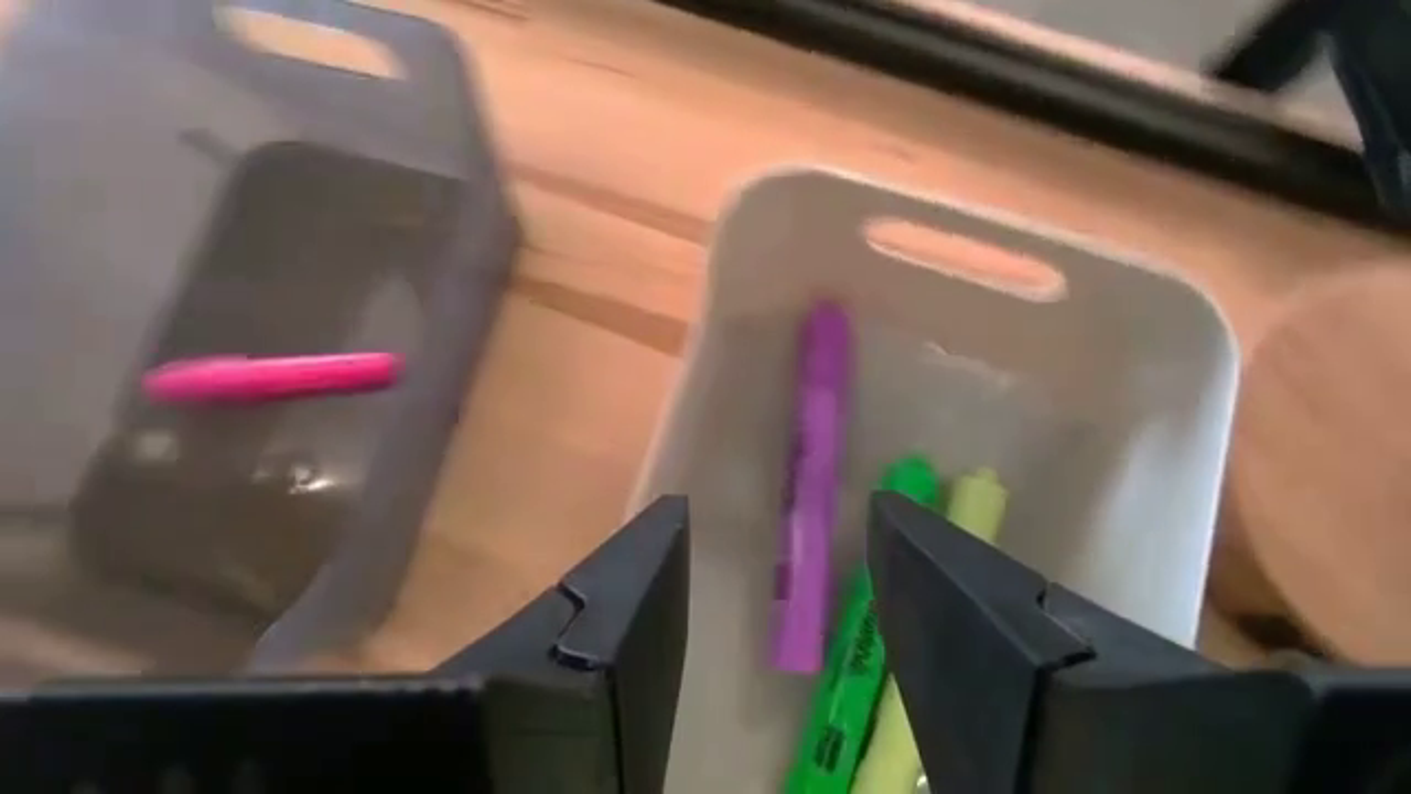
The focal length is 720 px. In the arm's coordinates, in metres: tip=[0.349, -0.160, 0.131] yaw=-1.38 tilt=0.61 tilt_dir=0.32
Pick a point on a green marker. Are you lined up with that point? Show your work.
Green marker: at (854, 664)
Going straight down, the gripper lands at: (787, 551)
Offset right in the image ~ 0.020 m
Offset up in the image ~ -0.034 m
Image right, in the arm's axes = (cos(yaw), sin(yaw)) = (cos(-1.38), sin(-1.38)) = (0.190, -0.982)
Image up, in the arm's axes = (-sin(yaw), cos(yaw)) = (0.982, 0.190)
Move = offset right * image right + offset up * image up = 0.020 * (0.190, -0.982) + (-0.034) * (0.982, 0.190) = (-0.030, -0.026) m
Target = tip + move = (0.349, -0.160) + (-0.030, -0.026) = (0.319, -0.186) m
Distance to move = sqrt((-0.030)**2 + (-0.026)**2) = 0.040 m
Lined up (within 0.02 m)? 0.040 >= 0.02, so no
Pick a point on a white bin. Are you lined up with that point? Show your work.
White bin: at (1074, 395)
Going straight down, the gripper lands at: (787, 551)
Offset right in the image ~ 0.095 m
Offset up in the image ~ 0.050 m
Image right, in the arm's axes = (cos(yaw), sin(yaw)) = (cos(-1.38), sin(-1.38)) = (0.190, -0.982)
Image up, in the arm's axes = (-sin(yaw), cos(yaw)) = (0.982, 0.190)
Move = offset right * image right + offset up * image up = 0.095 * (0.190, -0.982) + 0.050 * (0.982, 0.190) = (0.067, -0.084) m
Target = tip + move = (0.349, -0.160) + (0.067, -0.084) = (0.416, -0.244) m
Distance to move = sqrt(0.067**2 + (-0.084)**2) = 0.107 m
Lined up (within 0.02 m)? 0.107 >= 0.02, so no
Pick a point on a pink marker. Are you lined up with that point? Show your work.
Pink marker: at (223, 378)
Going straight down, the gripper lands at: (787, 551)
Offset right in the image ~ -0.196 m
Offset up in the image ~ 0.058 m
Image right, in the arm's axes = (cos(yaw), sin(yaw)) = (cos(-1.38), sin(-1.38)) = (0.190, -0.982)
Image up, in the arm's axes = (-sin(yaw), cos(yaw)) = (0.982, 0.190)
Move = offset right * image right + offset up * image up = -0.196 * (0.190, -0.982) + 0.058 * (0.982, 0.190) = (0.020, 0.203) m
Target = tip + move = (0.349, -0.160) + (0.020, 0.203) = (0.369, 0.043) m
Distance to move = sqrt(0.020**2 + 0.203**2) = 0.204 m
Lined up (within 0.02 m)? 0.204 >= 0.02, so no
